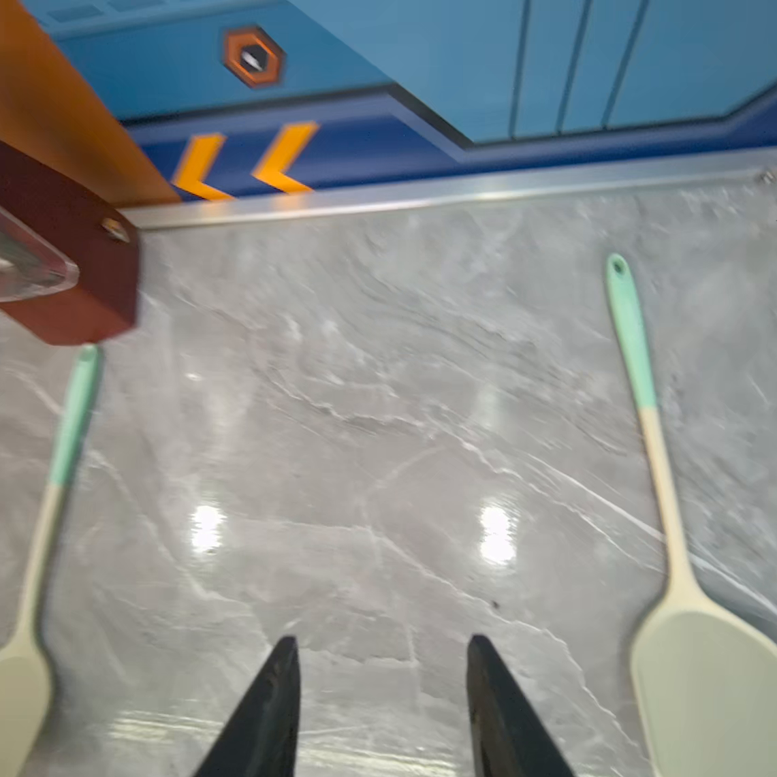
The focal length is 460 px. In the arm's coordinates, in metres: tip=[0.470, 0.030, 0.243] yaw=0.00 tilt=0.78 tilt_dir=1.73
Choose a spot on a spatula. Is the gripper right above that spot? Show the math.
Spatula: pixel (745, 744)
Where the gripper would land: (438, 585)
Error right in the picture ~ 0.162 m
Error up in the picture ~ -0.070 m
Picture right, in the arm's axes = (cos(yaw), sin(yaw)) = (cos(0.00), sin(0.00)) = (1.000, 0.000)
Picture up, in the arm's axes = (-sin(yaw), cos(yaw)) = (0.000, 1.000)
Move = error right * picture right + error up * picture up = 0.162 * (1.000, 0.000) + (-0.070) * (0.000, 1.000) = (0.162, -0.070) m
Goal = tip + move = (0.470, 0.030) + (0.162, -0.070) = (0.632, -0.040) m
Distance to move = sqrt(0.162**2 + (-0.070)**2) = 0.176 m
Lined up (within 0.02 m)? 0.176 >= 0.02, so no
